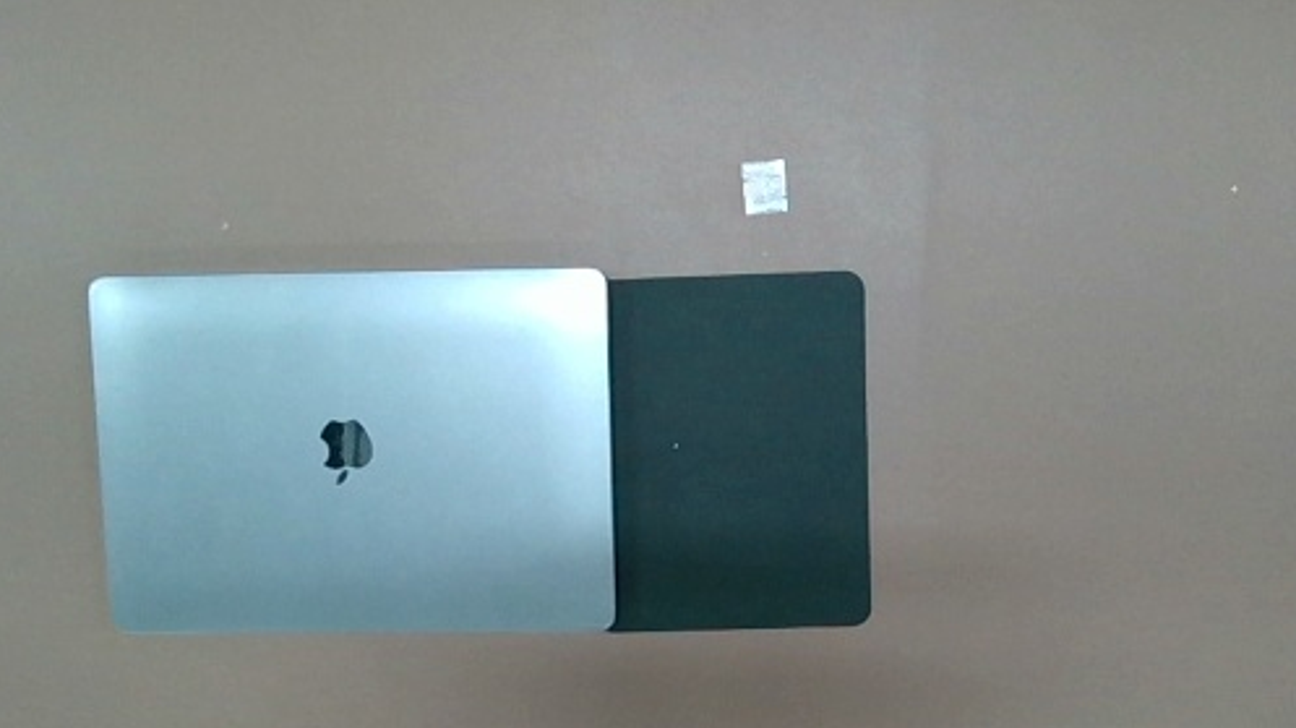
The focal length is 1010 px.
The silver laptop less wide than 100 millimeters?
Answer: nope
How much does the silver laptop measure along its longest side? Tell me briefly.
Answer: Measured end to end, the silver laptop is approximately 300 millimeters.
From this vantage point, how far off is the silver laptop? Tell me briefly.
Answer: The camera is separated from the silver laptop by 583 millimeters.
